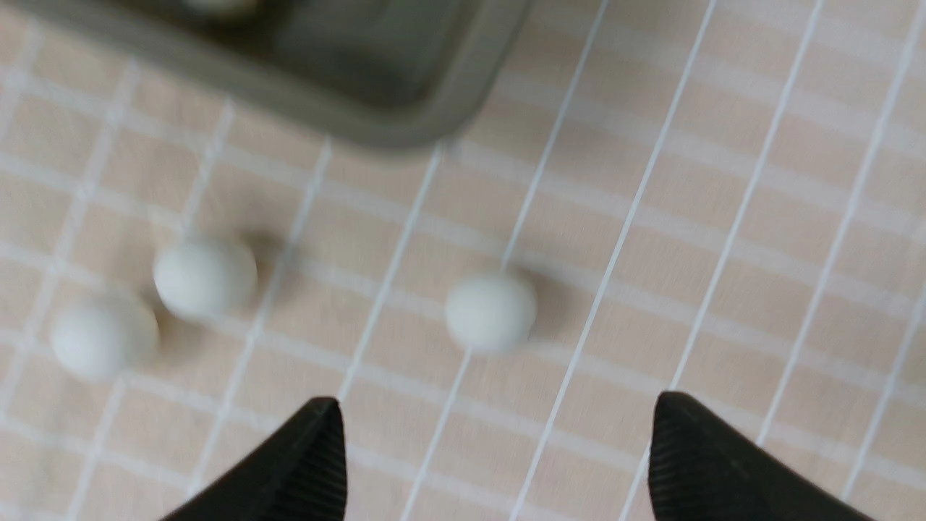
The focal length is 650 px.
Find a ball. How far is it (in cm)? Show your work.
Location: (490, 308)
Endpoints: (445, 312), (536, 312)
Size in the image = 536 − 445 = 91 px
Actual size ≈ 3.8 cm
Distance from the camera = focal length × actual size / size in the image = 650 × 3.8 / 91 = 27.1 cm
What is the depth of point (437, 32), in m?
0.293
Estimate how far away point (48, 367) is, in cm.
29.3
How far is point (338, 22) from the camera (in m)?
0.291
